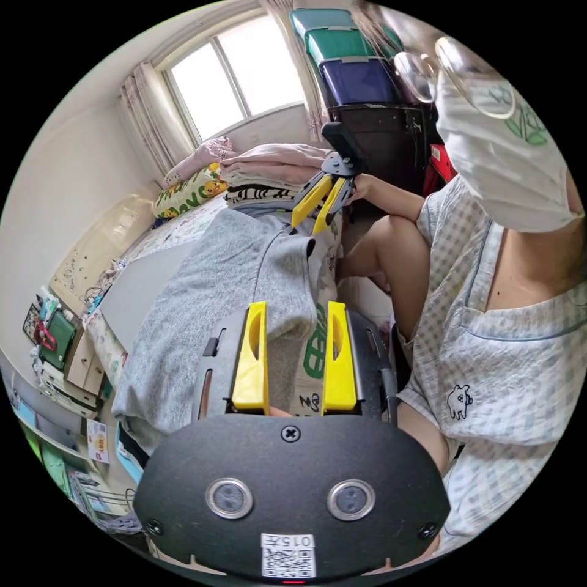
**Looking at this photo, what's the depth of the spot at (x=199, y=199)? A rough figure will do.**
2.0 m

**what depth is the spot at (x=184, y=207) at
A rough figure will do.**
2.2 m

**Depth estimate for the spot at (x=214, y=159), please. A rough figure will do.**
1.9 m

